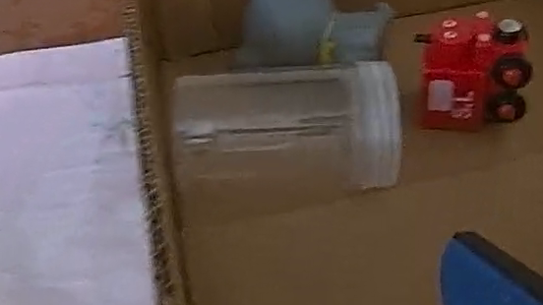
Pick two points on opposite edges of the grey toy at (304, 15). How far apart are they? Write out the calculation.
Real size ≈ 6.9 cm
Endpoints: (244, 15), (392, 15)
Size in pixels = 392 - 244 = 148 px
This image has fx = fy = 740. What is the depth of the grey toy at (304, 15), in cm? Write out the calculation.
Depth = focal length * real size / size in pixels = 740 * 6.9 / 148 = 34.5 cm
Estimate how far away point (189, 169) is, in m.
0.306
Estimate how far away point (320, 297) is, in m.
0.269
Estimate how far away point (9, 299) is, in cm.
29.3
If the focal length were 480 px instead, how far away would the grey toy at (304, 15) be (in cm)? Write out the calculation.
Depth = focal length * real size / size in pixels = 480 * 6.9 / 148 = 22.4 cm
